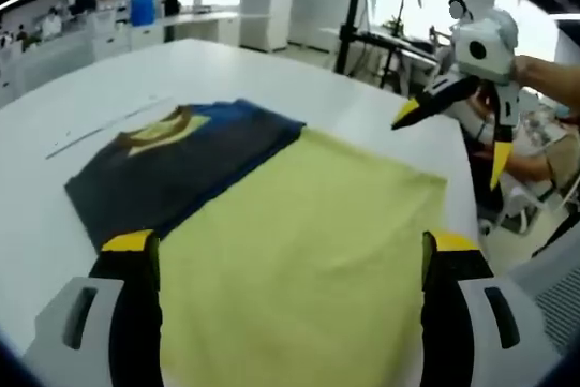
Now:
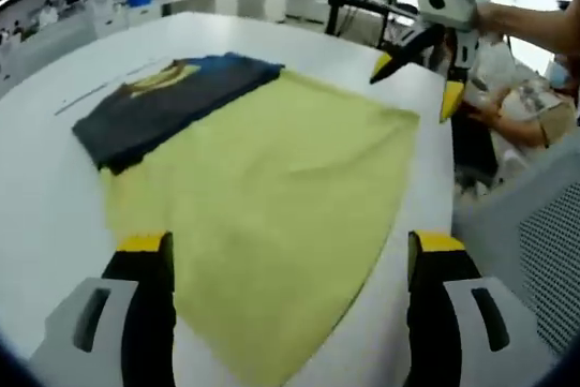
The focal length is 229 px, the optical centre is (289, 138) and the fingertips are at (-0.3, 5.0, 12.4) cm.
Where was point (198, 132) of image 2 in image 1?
[215, 215]
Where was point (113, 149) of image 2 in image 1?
[113, 228]
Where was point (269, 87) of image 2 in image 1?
[289, 151]
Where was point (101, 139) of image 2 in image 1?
[98, 212]
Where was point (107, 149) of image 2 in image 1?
[107, 227]
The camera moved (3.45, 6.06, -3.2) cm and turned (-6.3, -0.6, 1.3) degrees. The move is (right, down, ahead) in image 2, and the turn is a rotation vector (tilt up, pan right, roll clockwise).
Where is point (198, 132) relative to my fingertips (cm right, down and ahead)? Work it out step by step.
In image 1: (215, 215)
Lens distortion: too large to triangulate
Estimated depth ~ 24.1 cm
Right of the camera ~ -10.1 cm
Down from the camera ~ -0.7 cm
From the fingertips = (right, down, depth) - fingertips = (-10.1, -0.7, 24.1) - (-0.3, 5.0, 12.4) = (-9.8, -5.7, 11.7) cm
Would closing now pinch that exact spot? no
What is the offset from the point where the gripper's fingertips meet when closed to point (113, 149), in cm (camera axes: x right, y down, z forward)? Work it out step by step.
In image 1: (113, 228)
Lens distortion: too large to triangulate
Estimated depth ~ 19.0 cm
Right of the camera ~ -18.8 cm
Down from the camera ~ 1.1 cm
From the fingertips = (right, down, depth) - fingertips = (-18.8, 1.1, 19.0) - (-0.3, 5.0, 12.4) = (-18.5, -3.9, 6.6) cm
Would closing now pinch that exact spot? no
